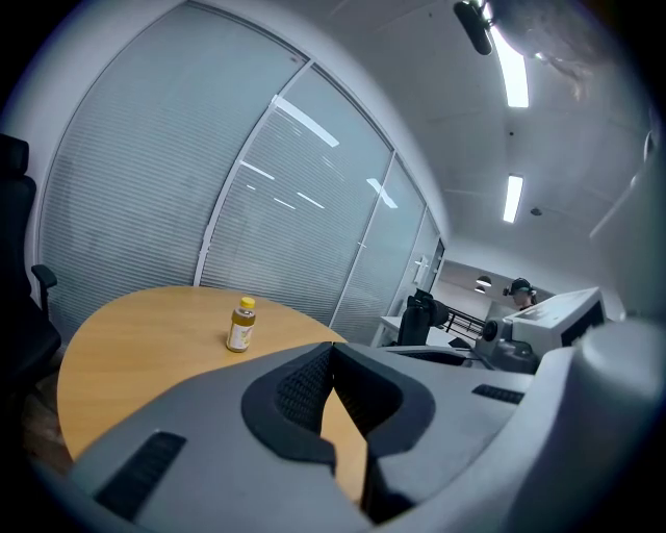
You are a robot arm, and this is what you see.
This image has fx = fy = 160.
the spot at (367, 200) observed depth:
131 cm
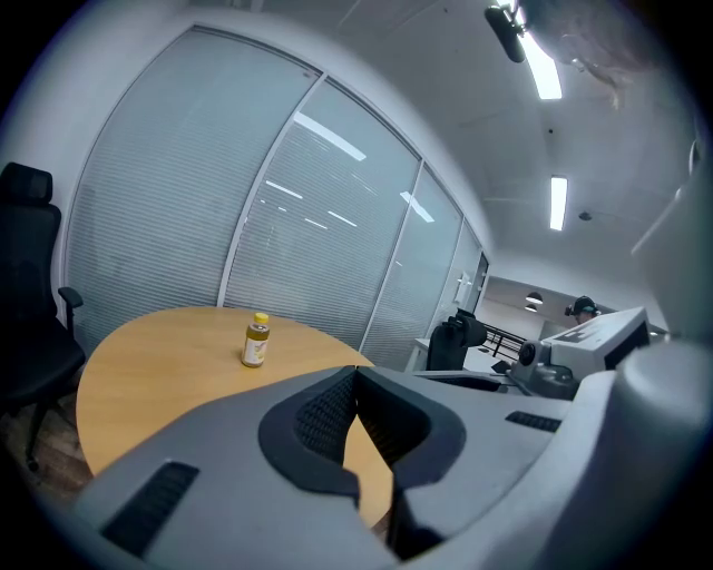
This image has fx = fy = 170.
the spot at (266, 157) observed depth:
71 cm
